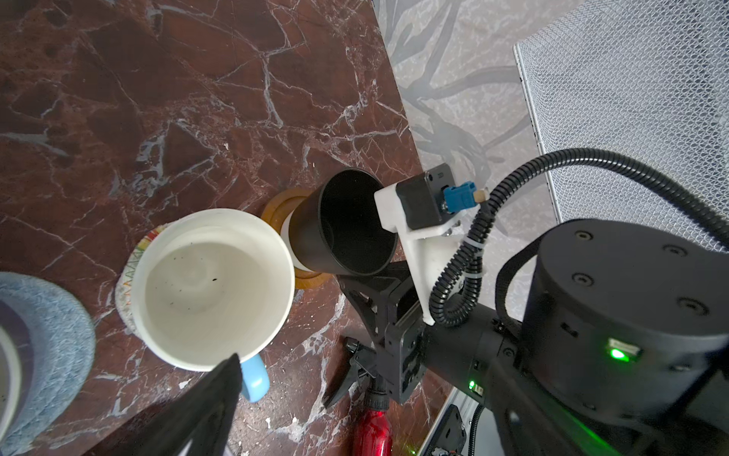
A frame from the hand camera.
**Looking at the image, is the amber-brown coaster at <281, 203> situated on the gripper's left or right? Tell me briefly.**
left

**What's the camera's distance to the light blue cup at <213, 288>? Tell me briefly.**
Close to 227mm.

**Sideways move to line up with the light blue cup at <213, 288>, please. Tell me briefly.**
About 131mm left, I think.

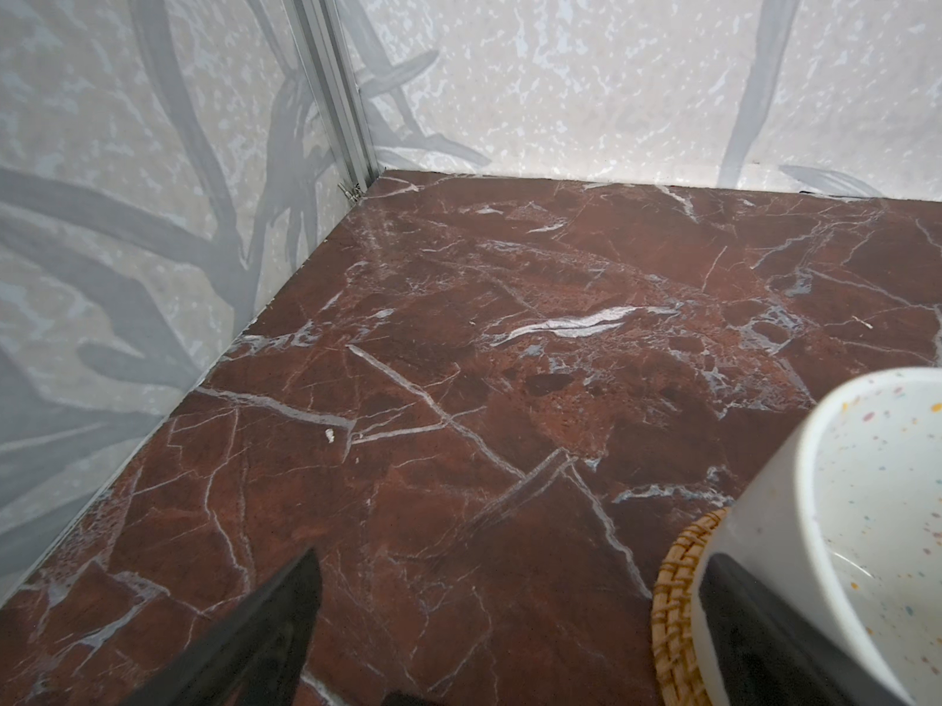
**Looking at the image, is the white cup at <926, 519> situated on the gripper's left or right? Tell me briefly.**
right

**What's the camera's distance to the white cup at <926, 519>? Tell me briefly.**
Close to 112mm.

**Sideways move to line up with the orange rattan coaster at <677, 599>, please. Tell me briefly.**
About 64mm right, I think.

